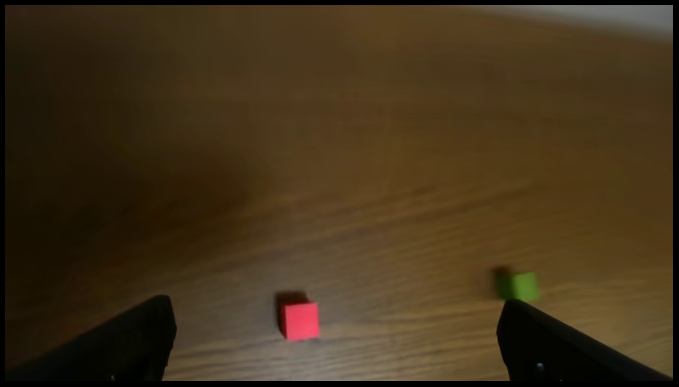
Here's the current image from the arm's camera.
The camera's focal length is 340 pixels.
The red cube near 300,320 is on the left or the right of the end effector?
left
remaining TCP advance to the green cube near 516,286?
20 centimetres
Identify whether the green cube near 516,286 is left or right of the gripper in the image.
right
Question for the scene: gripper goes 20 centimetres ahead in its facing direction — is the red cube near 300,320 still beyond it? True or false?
false
